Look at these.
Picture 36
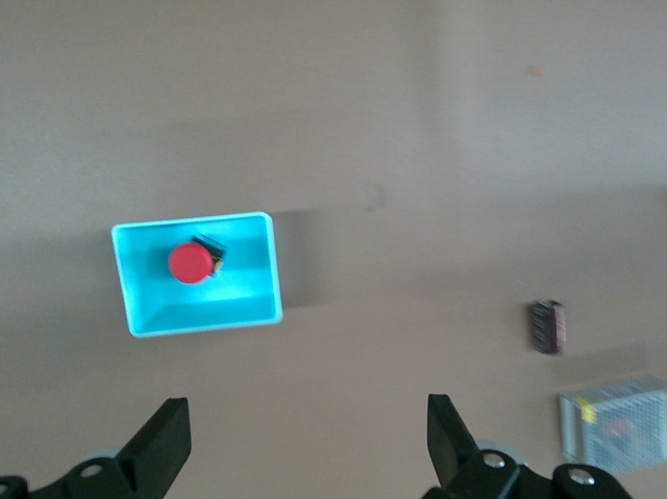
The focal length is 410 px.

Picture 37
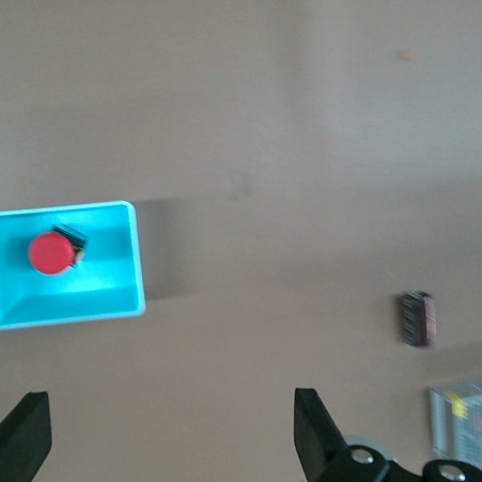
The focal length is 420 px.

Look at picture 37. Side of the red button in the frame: left.
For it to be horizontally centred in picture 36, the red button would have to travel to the right.
